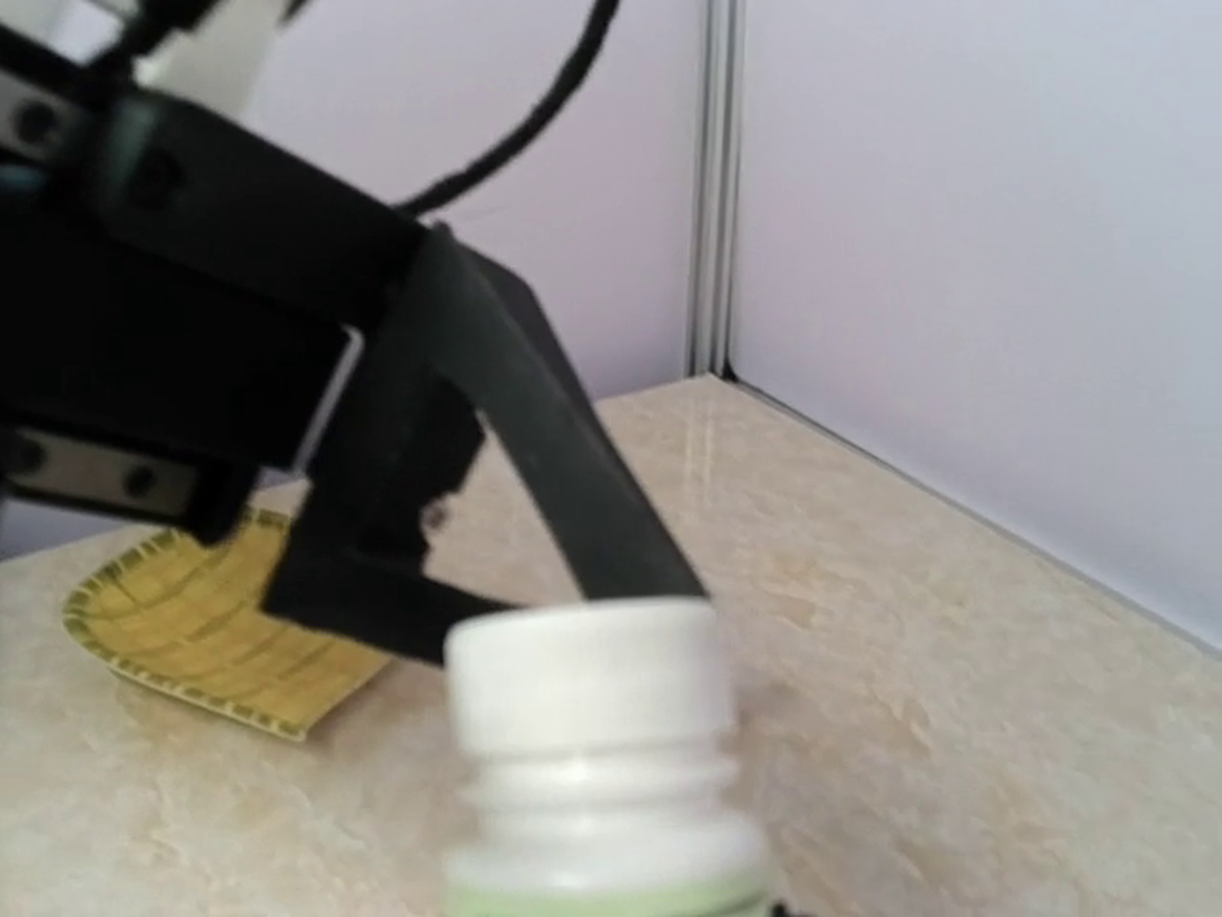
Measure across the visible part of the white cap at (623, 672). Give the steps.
Physical size ~ 2.3 cm
Endpoints: (448, 691), (724, 662)
Apparent size = sqrt((724 - 448)**2 + (691 - 662)**2) = 278 px
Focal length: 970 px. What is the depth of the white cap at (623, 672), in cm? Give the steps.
Depth = focal length * physical size / apparent size = 970 * 2.3 / 278 = 8.0 cm
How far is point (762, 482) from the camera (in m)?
0.76
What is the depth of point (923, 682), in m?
0.54
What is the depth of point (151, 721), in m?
0.51
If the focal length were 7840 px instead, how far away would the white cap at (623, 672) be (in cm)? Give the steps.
Depth = focal length * physical size / apparent size = 7840 * 2.3 / 278 = 64.9 cm
